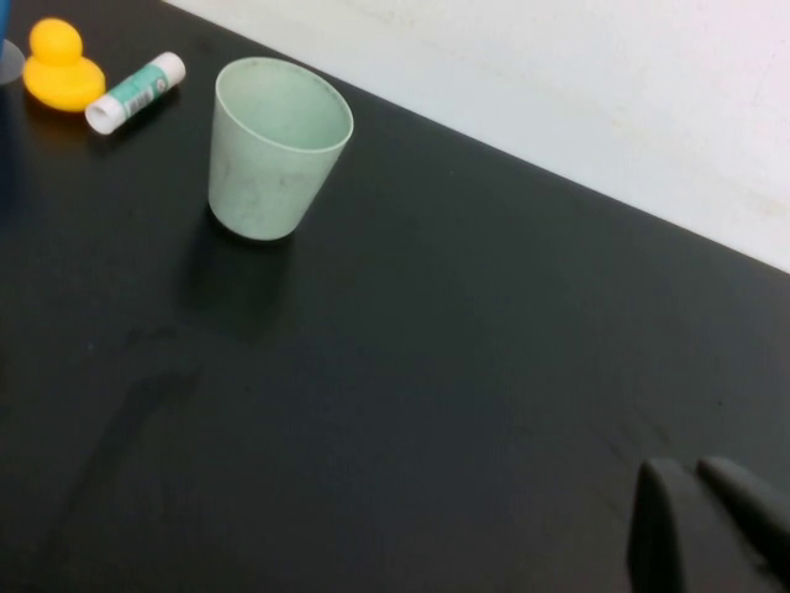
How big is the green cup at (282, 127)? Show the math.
True span ≈ 10.5 cm
Edges: (274, 238), (288, 62)
Apparent span = √((288 − 274)² + (238 − 62)²) = 177 px
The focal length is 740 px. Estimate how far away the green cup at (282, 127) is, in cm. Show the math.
Distance = focal length × true span ÷ apparent span = 740 × 10.5 ÷ 177 = 43.9 cm
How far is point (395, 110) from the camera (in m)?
0.611
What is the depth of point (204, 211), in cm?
46.3
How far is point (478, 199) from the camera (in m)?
0.576
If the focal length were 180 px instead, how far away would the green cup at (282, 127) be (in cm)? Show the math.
Distance = focal length × true span ÷ apparent span = 180 × 10.5 ÷ 177 = 10.7 cm
